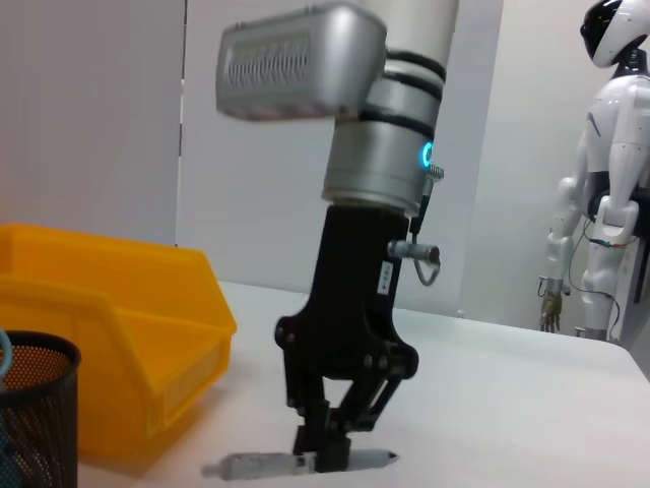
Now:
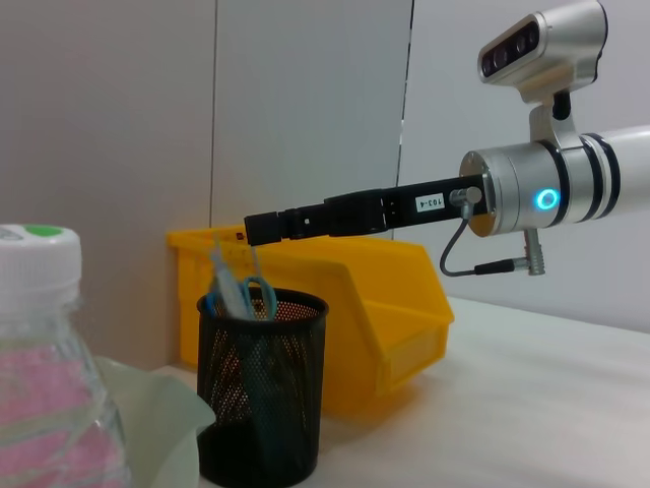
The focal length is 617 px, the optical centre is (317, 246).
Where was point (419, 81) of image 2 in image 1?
[198, 55]
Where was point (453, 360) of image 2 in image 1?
[240, 362]
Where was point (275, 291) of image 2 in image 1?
[11, 336]
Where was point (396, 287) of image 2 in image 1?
[174, 297]
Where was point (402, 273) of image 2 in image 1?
[180, 283]
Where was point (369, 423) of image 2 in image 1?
[143, 462]
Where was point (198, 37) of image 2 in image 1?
out of view
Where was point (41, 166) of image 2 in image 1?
out of view
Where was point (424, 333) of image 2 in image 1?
[203, 353]
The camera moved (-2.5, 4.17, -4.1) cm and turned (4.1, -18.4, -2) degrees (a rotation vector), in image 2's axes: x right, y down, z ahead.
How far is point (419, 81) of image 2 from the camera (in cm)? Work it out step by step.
Same point in image 1: (198, 55)
Lens distortion: small
Corrected for the turn = (198, 55) rotated by (-4.1, 18.4, 2) degrees = (404, 104)
Shift in y = 104 - 81 = 23 px
Pixels from centre = 104 - 246 = -142 px
Depth = (focal length × move down - pixels from centre × move ahead) / shift = (617 × 4.17 - (-142) × (-4.1)) / 23 = (2572.89 - 582.2) / 23 = 1990.69 / 23 = 86.6 cm
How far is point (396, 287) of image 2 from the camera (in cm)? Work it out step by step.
Same point in image 1: (174, 297)
Lens distortion: small
Corrected for the turn = (174, 297) rotated by (-4.1, 18.4, 2) degrees = (372, 339)
Shift in y = 339 - 287 = 52 px
Pixels from centre = 339 - 246 = 93 px
Depth = (focal length × move down - pixels from centre × move ahead) / shift = (617 × 4.17 - 93 × (-4.1)) / 52 = (2572.89 - (-381.3)) / 52 = 2954.19 / 52 = 56.8 cm
